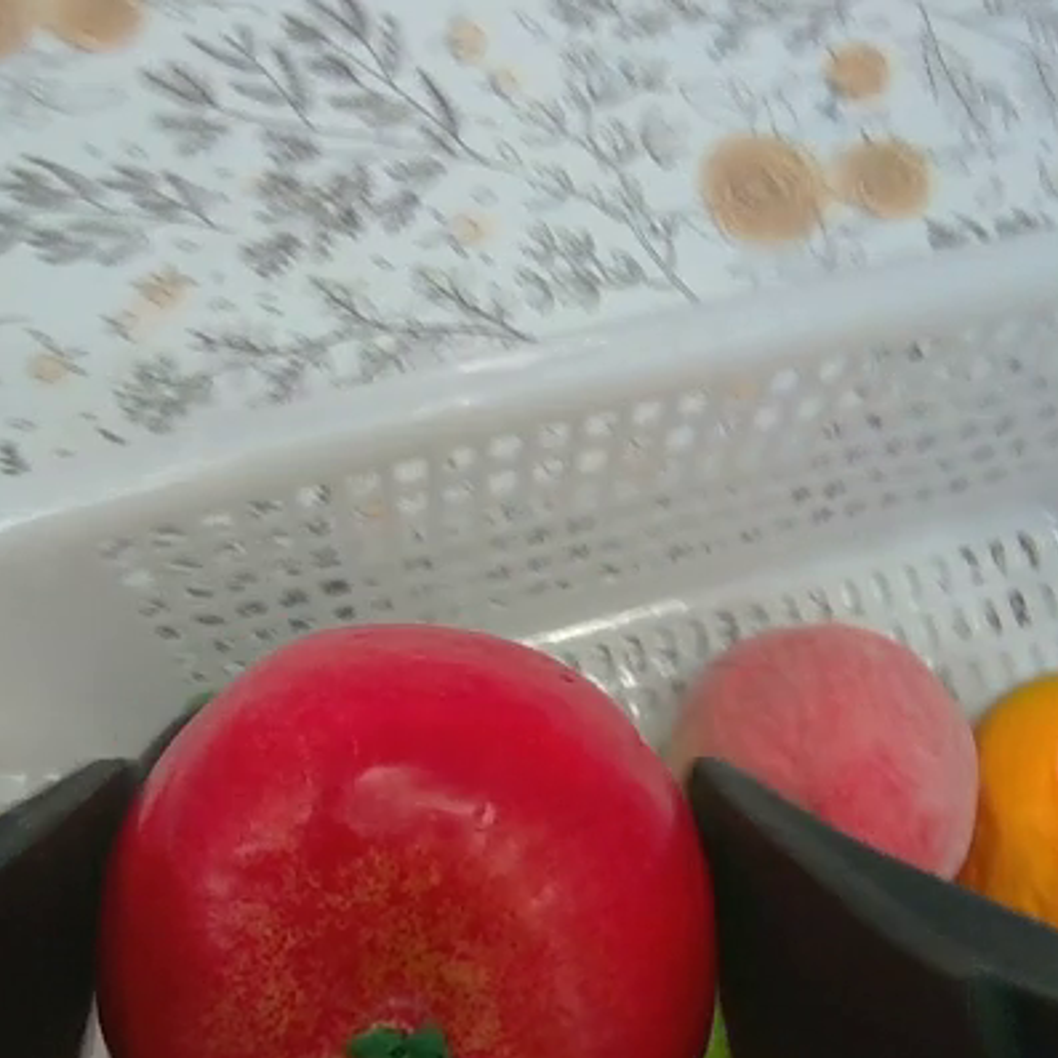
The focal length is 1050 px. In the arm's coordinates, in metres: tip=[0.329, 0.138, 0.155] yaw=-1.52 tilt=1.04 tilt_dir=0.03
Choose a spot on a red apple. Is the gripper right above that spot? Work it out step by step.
Red apple: at (403, 920)
Spot straight below the gripper: (406, 785)
Gap right in the image ≈ -0.001 m
Gap up in the image ≈ -0.015 m
Image right, in the arm's axes = (cos(yaw), sin(yaw)) = (cos(-1.52), sin(-1.52)) = (0.051, -0.999)
Image up, in the arm's axes = (-sin(yaw), cos(yaw)) = (0.999, 0.051)
Move = gap right × image right + gap up × image up = -0.001 × (0.051, -0.999) + (-0.015) × (0.999, 0.051) = (-0.015, 0.000) m
Target = tip + move = (0.329, 0.138) + (-0.015, 0.000) = (0.314, 0.138) m
Distance to move = √((-0.015)² + 0.000²) = 0.015 m
Lined up (within 0.02 m)? 0.015 < 0.02, so yes
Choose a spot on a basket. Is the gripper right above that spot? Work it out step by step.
Basket: at (443, 507)
Spot straight below the gripper: (406, 785)
Gap right in the image ≈ 0.010 m
Gap up in the image ≈ 0.064 m
Image right, in the arm's axes = (cos(yaw), sin(yaw)) = (cos(-1.52), sin(-1.52)) = (0.051, -0.999)
Image up, in the arm's axes = (-sin(yaw), cos(yaw)) = (0.999, 0.051)
Move = gap right × image right + gap up × image up = 0.010 × (0.051, -0.999) + 0.064 × (0.999, 0.051) = (0.064, -0.007) m
Target = tip + move = (0.329, 0.138) + (0.064, -0.007) = (0.393, 0.131) m
Distance to move = √(0.064² + (-0.007)²) = 0.064 m
Lined up (within 0.02 m)? 0.064 ≥ 0.02, so no
